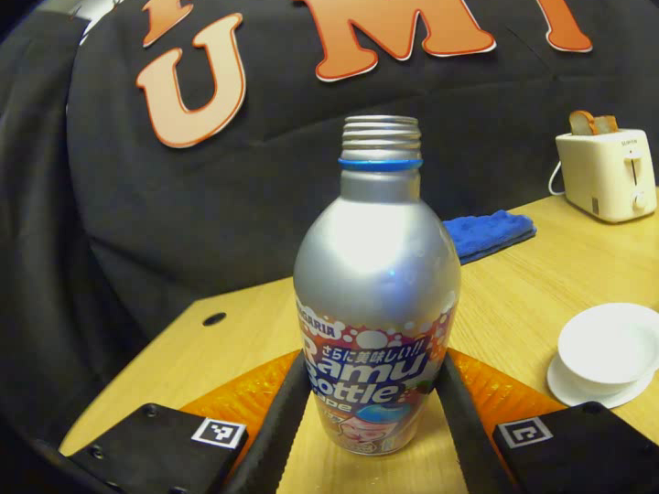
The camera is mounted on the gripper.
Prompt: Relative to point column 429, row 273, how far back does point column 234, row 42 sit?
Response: about 33.2 cm

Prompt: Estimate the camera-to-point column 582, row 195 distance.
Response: about 39.3 cm

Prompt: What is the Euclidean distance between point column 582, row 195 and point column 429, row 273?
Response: about 55.2 cm

